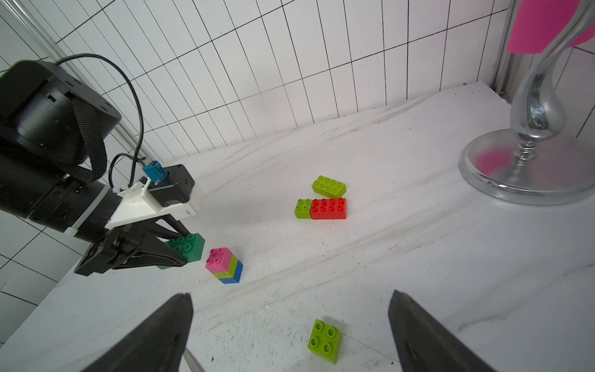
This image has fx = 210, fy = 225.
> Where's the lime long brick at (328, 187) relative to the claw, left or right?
Right, as far as I can tell.
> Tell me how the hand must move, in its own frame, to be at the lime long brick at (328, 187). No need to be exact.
You'd move 8 centimeters right, 10 centimeters down and 32 centimeters forward.
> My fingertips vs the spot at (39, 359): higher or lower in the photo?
The fingertips are higher in the photo.
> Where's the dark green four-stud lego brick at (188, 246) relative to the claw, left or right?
Left, as far as I can tell.
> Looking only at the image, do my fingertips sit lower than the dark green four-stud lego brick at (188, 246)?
Yes.
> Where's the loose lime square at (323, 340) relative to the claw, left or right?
Right, as far as I can tell.
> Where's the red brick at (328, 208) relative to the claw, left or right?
Right, as far as I can tell.
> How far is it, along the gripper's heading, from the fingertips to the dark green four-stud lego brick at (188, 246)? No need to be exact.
It's 17 centimeters.
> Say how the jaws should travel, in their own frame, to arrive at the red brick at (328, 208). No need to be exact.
Measured from the fingertips in the gripper's own frame, the red brick at (328, 208) lies 7 centimeters right, 12 centimeters down and 26 centimeters forward.
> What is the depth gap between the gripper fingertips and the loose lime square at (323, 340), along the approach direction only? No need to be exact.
Roughly 8 centimeters ahead of the tips.
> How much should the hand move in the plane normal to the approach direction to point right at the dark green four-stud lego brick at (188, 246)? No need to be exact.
Go 15 centimeters left and 12 centimeters down.
